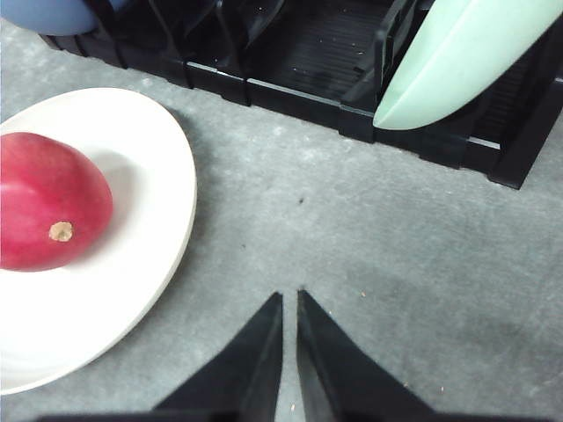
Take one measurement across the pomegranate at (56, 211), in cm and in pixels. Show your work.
Real span ≈ 6.9 cm
Endpoints: (56, 141), (56, 266)
Apparent span = 266 − 141 = 125 px
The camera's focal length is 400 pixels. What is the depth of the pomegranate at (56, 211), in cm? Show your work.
Distance = focal length × real span ÷ apparent span = 400 × 6.9 ÷ 125 = 22.1 cm
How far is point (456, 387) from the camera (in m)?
0.18
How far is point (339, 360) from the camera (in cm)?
8.3
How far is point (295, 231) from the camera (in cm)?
22.8
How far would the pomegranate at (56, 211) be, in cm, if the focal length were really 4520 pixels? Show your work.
Distance = focal length × real span ÷ apparent span = 4520 × 6.9 ÷ 125 = 249.5 cm
